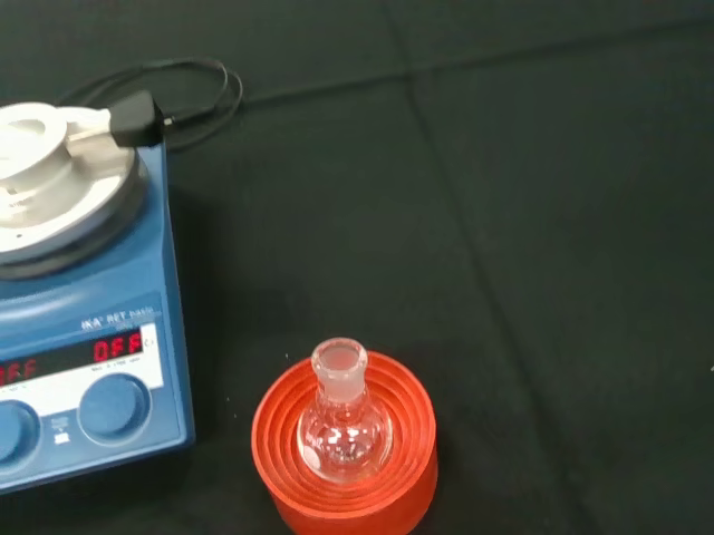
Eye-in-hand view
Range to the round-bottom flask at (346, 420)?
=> 339 millimeters.
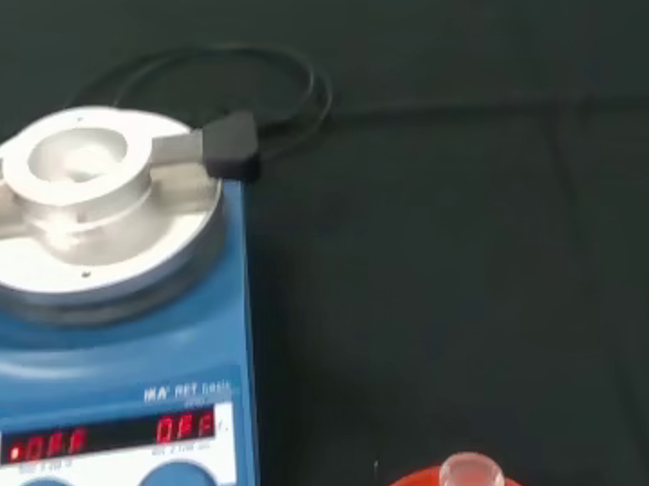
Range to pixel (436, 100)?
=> 789 millimeters.
